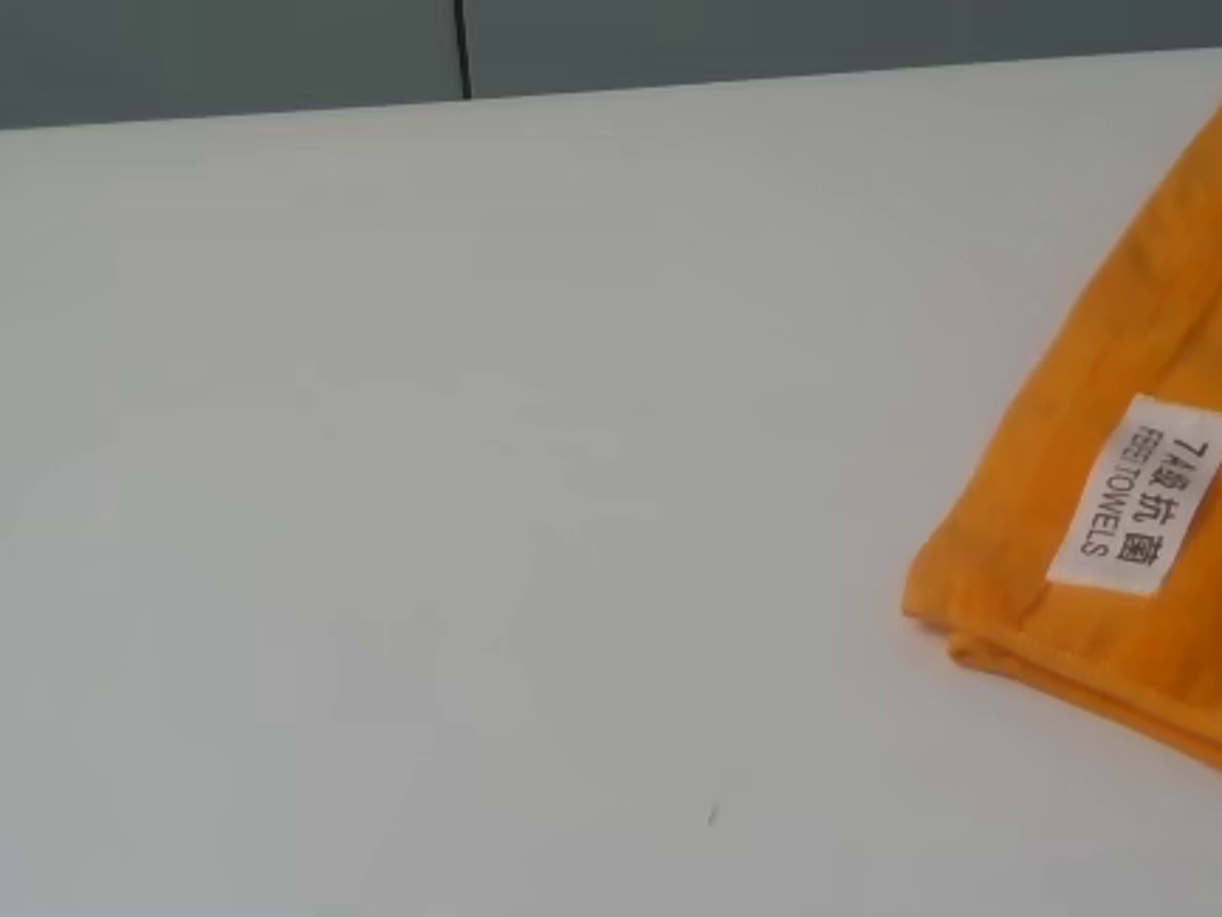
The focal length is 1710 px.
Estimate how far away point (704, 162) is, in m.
0.64
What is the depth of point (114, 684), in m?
0.50
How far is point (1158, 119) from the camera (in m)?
0.63
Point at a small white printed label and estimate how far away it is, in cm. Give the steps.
Pixel: (1147, 500)
Opposite edges: (1091, 475), (1190, 523)
Size in pixels = √((1190 − 1091)² + (523 − 475)²) = 110 px
Actual size ≈ 3.1 cm
Distance = focal length × actual size ÷ size in pixels = 1710 × 3.1 ÷ 110 = 48.2 cm
